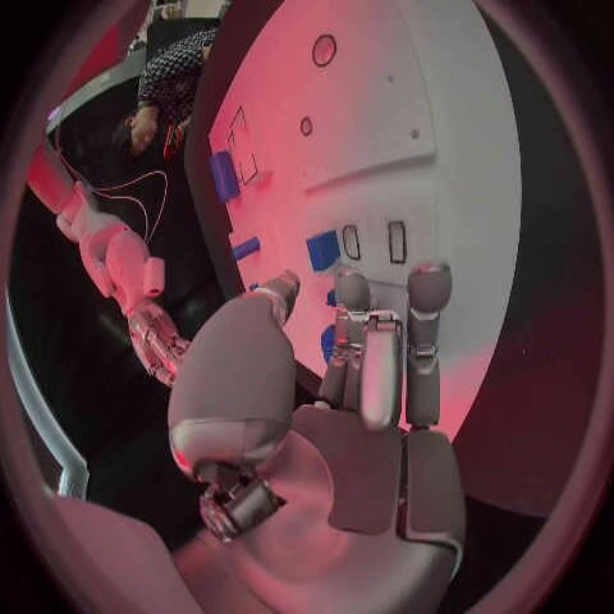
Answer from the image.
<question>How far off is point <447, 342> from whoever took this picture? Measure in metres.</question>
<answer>Relative to the camera, point <447, 342> sits at a depth of 0.109 metres.</answer>
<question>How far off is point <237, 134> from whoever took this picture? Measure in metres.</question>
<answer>Relative to the camera, point <237, 134> sits at a depth of 0.159 metres.</answer>
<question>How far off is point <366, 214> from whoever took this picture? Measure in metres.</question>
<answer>Relative to the camera, point <366, 214> sits at a depth of 0.114 metres.</answer>
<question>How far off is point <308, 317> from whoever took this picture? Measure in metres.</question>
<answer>Relative to the camera, point <308, 317> sits at a depth of 0.243 metres.</answer>
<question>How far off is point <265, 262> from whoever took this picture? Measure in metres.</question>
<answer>Relative to the camera, point <265, 262> sits at a depth of 0.254 metres.</answer>
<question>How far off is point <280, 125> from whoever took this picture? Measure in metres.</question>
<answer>Relative to the camera, point <280, 125> sits at a depth of 0.132 metres.</answer>
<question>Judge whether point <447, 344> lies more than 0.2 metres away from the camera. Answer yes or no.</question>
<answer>No</answer>
